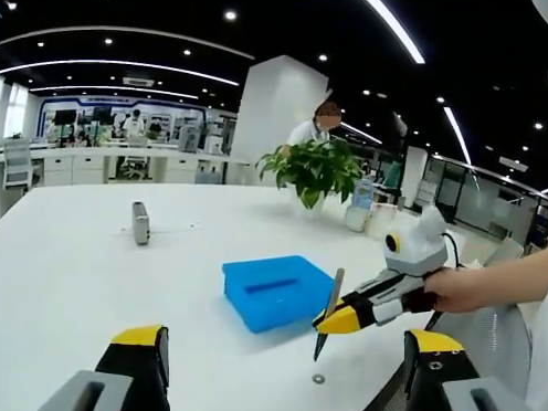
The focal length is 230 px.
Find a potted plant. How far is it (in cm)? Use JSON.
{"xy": [318, 168], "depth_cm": 77.3}
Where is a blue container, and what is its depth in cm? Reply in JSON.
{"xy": [280, 291], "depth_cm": 41.1}
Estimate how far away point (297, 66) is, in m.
2.965
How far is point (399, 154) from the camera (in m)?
2.059
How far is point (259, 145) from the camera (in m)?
3.274
